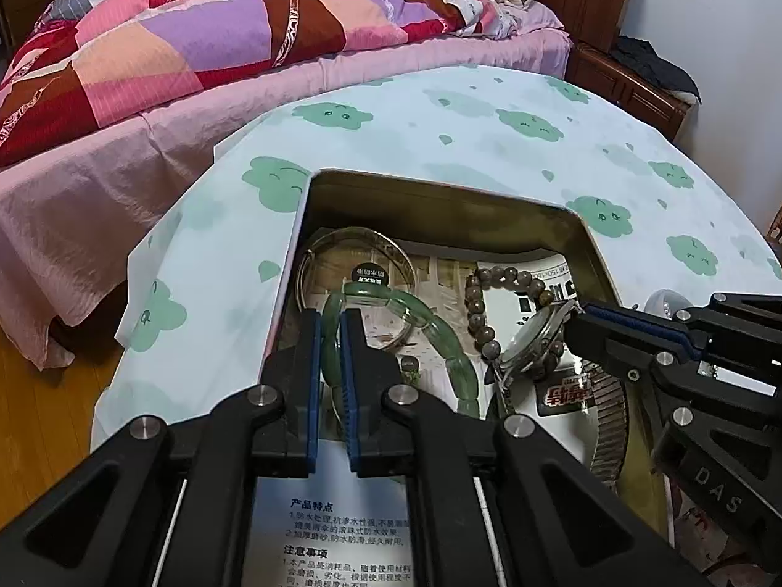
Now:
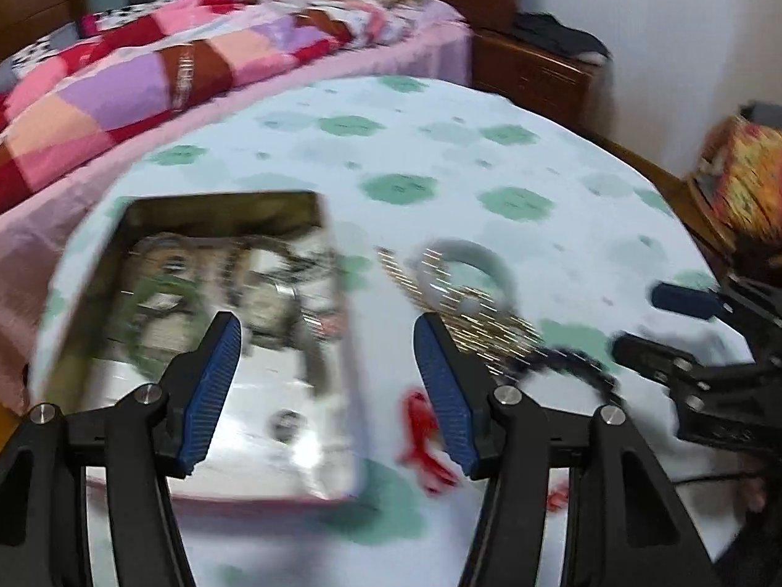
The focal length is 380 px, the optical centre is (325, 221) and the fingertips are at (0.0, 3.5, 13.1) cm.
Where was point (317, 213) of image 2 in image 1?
[572, 239]
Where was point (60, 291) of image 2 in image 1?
[176, 265]
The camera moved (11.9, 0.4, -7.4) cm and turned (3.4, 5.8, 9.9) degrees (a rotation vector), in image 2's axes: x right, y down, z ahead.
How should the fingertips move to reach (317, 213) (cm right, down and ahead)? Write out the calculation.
Same point in image 1: (572, 239)
Lens distortion: too large to triangulate
Estimated depth ~ 27.3 cm
Right of the camera = (x - centre x) * depth / focal length = (317 - 325) * 27.3 / 380 = -0.6 cm
Down from the camera = (y - centre y) * depth / focal length = (213 - 221) * 27.3 / 380 = -0.6 cm
Offset = (right, down, depth) - fingertips = (-0.6, -0.6, 27.3) - (0.0, 3.5, 13.1) = (-0.6, -4.1, 14.2) cm
Between the fingers? no
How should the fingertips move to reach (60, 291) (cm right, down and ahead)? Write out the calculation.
Same point in image 1: (176, 265)
Lens distortion: too large to triangulate
Estimated depth ~ 24.1 cm
Right of the camera ~ -20.7 cm
Down from the camera ~ 5.5 cm
Offset = (right, down, depth) - fingertips = (-20.7, 5.5, 24.1) - (0.0, 3.5, 13.1) = (-20.7, 2.0, 11.0) cm
Between the fingers? no
